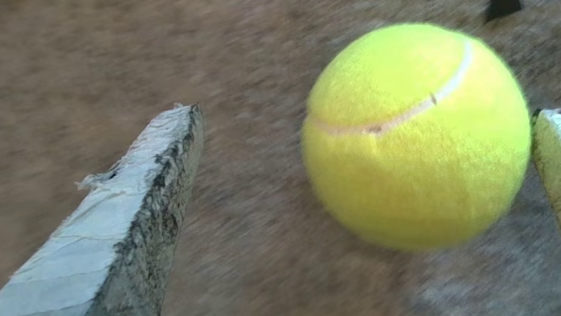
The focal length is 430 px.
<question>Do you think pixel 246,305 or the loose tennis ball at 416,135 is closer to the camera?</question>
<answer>loose tennis ball at 416,135</answer>
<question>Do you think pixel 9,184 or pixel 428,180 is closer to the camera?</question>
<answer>pixel 428,180</answer>
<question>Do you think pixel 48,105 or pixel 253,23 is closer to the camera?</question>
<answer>pixel 253,23</answer>
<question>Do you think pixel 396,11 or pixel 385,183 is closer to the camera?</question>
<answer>pixel 385,183</answer>
